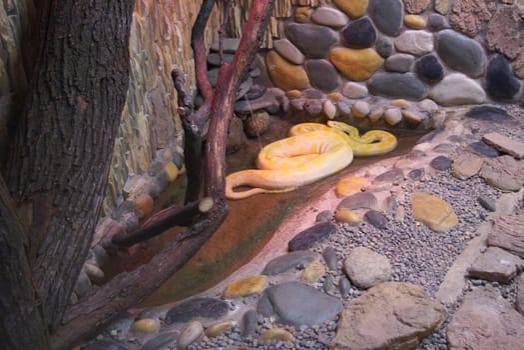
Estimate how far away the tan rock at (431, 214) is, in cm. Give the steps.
Opposite edges: (410, 196), (455, 226)
Real size ≈ 20.5 cm
Size in pixels = √((455 − 410)² + (226 − 196)²) = 54 px
Focal length ≈ 580 px
Distance = focal length × real size ÷ size in pixels = 580 × 20.5 ÷ 54 = 220.2 cm
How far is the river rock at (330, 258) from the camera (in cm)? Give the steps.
Opposite edges: (327, 246), (333, 270)
Real size ≈ 8.5 cm
Size in pixels = √((333 − 327)² + (270 − 246)²) = 25 px
Distance = focal length × real size ÷ size in pixels = 580 × 8.5 ÷ 25 = 197.2 cm
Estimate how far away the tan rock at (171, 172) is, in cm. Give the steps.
Opposite edges: (168, 162), (174, 180)
Real size ≈ 9.2 cm
Size in pixels = √((174 − 168)² + (180 − 162)²) = 19 px
Distance = focal length × real size ÷ size in pixels = 580 × 9.2 ÷ 19 = 280.8 cm
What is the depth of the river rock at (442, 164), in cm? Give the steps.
Opposite edges: (430, 162), (452, 162)
Real size ≈ 9.7 cm
Size in pixels = 452 − 430 = 22 px
Distance = focal length × real size ÷ size in pixels = 580 × 9.7 ÷ 22 = 255.7 cm
